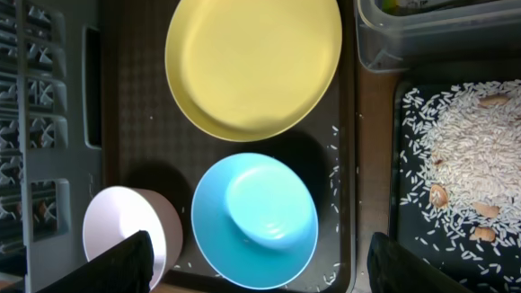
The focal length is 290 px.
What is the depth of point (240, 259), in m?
0.28
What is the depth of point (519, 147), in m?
0.22
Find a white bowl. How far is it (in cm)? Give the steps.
Position in the image: (127, 210)
Opposite edges: (86, 210), (179, 252)
Apparent size = sqrt((179 - 86)^2 + (252 - 210)^2) = 102 px
Physical size ≈ 11.7 cm
Depth = focal length * physical size / apparent size = 290 * 11.7 / 102 = 33.3 cm
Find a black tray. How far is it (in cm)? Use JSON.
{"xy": [161, 153], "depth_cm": 34.6}
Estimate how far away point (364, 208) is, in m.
0.27
